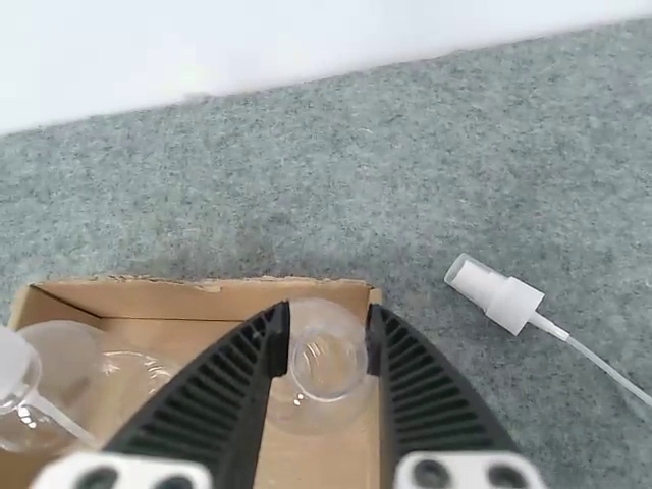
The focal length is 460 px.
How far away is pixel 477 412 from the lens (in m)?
0.094

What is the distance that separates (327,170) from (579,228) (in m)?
0.162

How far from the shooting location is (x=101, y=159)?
349 millimetres

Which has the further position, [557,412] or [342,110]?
[342,110]

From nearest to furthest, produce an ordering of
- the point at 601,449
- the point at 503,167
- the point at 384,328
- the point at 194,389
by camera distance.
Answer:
the point at 194,389 → the point at 384,328 → the point at 601,449 → the point at 503,167

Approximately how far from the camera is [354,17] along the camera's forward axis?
12.52 inches

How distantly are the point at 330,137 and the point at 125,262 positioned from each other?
16.4cm

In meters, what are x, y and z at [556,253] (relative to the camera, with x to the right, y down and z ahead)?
(0.132, 0.005, 0.275)

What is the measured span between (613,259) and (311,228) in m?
0.182

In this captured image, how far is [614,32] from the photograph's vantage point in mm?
327

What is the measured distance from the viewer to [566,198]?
0.936 feet

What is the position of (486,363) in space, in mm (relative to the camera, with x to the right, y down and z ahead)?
(86, 67, 262)

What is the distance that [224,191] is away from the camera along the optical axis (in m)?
0.320

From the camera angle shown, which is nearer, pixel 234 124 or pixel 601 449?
pixel 601 449

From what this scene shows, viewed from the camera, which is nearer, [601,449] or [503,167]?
[601,449]

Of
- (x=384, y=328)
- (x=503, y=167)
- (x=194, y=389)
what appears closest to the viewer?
(x=194, y=389)

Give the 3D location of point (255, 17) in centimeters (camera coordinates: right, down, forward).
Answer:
(-5.4, -15.3, 31.1)

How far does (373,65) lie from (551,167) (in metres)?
0.153

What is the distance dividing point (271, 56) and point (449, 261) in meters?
0.198

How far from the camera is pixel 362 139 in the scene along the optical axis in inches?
12.67

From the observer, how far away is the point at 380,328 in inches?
4.80

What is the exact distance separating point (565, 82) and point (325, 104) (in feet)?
0.549

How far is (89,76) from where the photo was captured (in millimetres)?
343
